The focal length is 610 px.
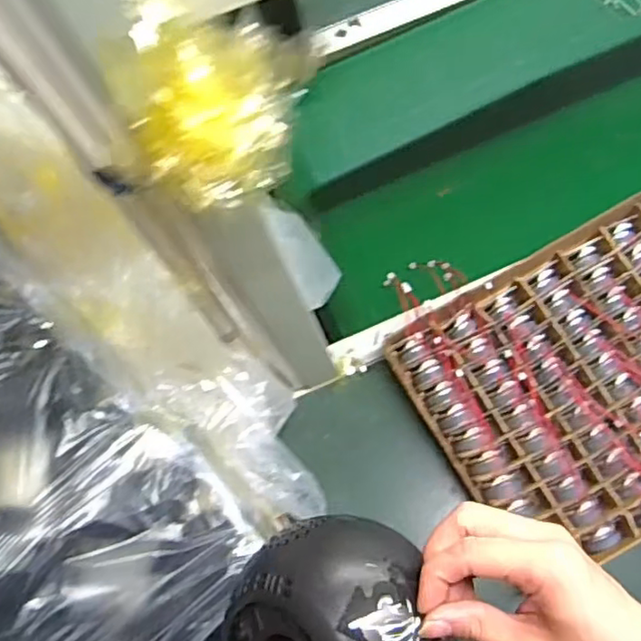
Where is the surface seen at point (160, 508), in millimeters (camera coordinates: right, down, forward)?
(-138, 172, 561)

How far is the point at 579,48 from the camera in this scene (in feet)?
2.819

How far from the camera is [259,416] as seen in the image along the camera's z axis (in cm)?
59.1

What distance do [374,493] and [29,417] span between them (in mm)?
359

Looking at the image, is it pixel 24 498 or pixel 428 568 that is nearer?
pixel 428 568

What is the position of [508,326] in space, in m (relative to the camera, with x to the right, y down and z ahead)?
(0.210, 0.010, 0.650)

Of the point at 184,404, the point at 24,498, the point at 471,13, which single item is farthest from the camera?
the point at 471,13

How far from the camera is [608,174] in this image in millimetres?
915

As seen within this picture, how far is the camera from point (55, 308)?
61.9cm

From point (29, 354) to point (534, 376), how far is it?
49.0 centimetres

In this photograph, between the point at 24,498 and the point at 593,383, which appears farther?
the point at 593,383

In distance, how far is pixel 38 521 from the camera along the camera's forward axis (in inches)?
20.77

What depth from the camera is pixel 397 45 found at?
904 mm

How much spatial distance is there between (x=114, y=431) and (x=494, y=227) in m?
0.562

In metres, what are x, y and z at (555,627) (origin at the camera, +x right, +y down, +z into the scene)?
(0.111, 0.145, 0.263)

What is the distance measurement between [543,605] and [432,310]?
0.426m

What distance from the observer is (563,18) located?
86.8 centimetres

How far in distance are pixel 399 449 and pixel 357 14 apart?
24.59 inches

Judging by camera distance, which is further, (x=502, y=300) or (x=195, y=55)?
(x=502, y=300)

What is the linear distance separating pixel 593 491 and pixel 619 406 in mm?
94

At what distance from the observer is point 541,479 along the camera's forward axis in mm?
587

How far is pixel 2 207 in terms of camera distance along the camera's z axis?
661mm

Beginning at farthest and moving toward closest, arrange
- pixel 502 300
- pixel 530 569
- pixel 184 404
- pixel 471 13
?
pixel 471 13 > pixel 502 300 > pixel 184 404 > pixel 530 569
